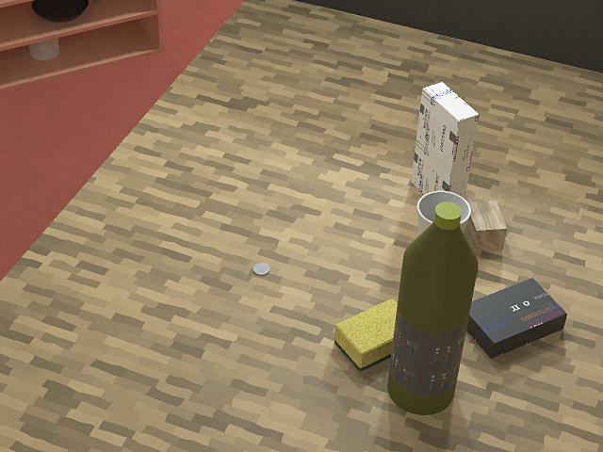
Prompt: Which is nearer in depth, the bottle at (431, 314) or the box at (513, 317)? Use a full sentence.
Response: Of the box at (513, 317) and the bottle at (431, 314), the one nearer the lens is the bottle.

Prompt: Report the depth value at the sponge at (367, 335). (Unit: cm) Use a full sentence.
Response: Looking through the camera, the sponge at (367, 335) is about 149 centimeters away.

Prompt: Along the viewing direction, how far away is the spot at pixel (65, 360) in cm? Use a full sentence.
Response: The range from the camera to the spot at pixel (65, 360) is 149 centimeters.

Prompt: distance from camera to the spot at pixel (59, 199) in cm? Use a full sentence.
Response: The camera is separated from the spot at pixel (59, 199) by 289 centimeters.

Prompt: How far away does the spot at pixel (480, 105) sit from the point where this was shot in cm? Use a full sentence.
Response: The distance from the camera to the spot at pixel (480, 105) is 195 centimeters.

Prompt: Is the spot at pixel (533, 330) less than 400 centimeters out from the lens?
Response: Yes.

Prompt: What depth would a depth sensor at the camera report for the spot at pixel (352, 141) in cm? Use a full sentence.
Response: Relative to the camera, the spot at pixel (352, 141) sits at a depth of 186 centimeters.

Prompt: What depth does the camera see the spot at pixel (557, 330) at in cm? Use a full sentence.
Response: The range from the camera to the spot at pixel (557, 330) is 155 centimeters.

